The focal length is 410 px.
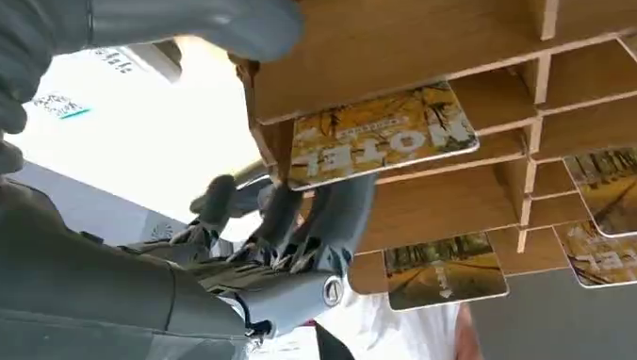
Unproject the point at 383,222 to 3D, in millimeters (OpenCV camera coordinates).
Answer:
(36, 24, 228)

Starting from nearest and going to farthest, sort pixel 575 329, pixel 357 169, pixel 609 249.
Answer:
1. pixel 357 169
2. pixel 609 249
3. pixel 575 329

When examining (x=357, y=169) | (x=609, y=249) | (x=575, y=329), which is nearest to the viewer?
(x=357, y=169)

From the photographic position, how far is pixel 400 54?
146mm

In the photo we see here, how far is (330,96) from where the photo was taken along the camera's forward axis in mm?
147

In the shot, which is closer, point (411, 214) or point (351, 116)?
point (351, 116)

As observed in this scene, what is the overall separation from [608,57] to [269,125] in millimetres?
130

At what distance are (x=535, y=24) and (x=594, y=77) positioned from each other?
0.119 ft

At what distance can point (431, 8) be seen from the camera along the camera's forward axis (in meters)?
0.15

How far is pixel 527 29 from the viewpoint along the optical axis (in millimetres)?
138

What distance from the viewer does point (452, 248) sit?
0.21 metres

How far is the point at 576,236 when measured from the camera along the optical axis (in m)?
0.20

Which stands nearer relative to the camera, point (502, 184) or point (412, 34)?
point (412, 34)

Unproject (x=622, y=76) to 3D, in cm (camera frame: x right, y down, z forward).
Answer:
(10.9, -3.7, 15.0)

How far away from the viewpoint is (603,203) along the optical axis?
0.512 feet

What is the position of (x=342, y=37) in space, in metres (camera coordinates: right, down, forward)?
(0.009, -0.054, 0.155)

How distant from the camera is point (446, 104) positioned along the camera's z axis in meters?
0.13

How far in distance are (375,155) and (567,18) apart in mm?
80

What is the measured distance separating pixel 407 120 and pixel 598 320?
1.077 ft

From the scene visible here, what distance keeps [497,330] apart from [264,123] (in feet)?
1.03

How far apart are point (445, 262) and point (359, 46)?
4.66 inches

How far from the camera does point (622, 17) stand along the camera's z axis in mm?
131

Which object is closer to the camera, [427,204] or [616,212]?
[616,212]
